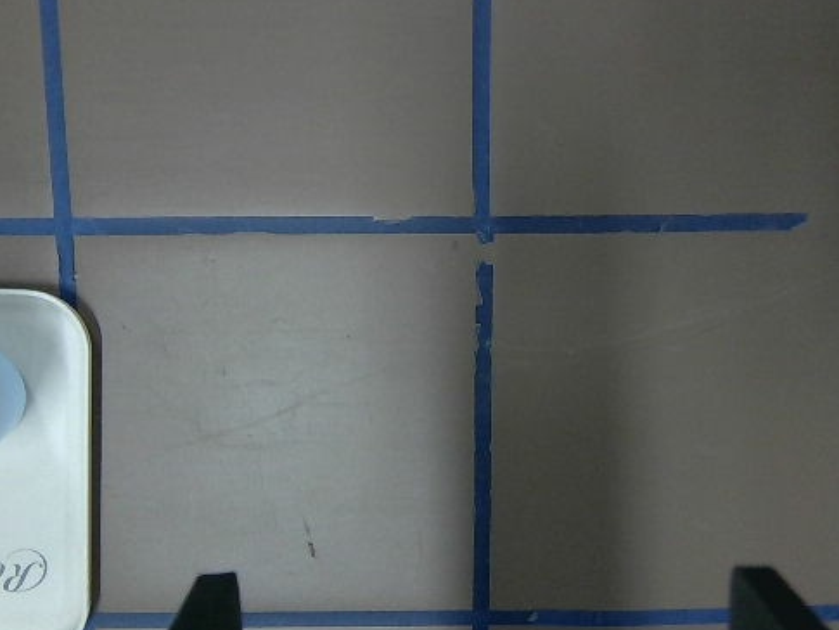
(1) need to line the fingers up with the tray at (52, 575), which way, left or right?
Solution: left
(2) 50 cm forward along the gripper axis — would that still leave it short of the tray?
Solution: no
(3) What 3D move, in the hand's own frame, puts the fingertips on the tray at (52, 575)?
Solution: 23.5 cm left, 14.4 cm down and 30.6 cm forward
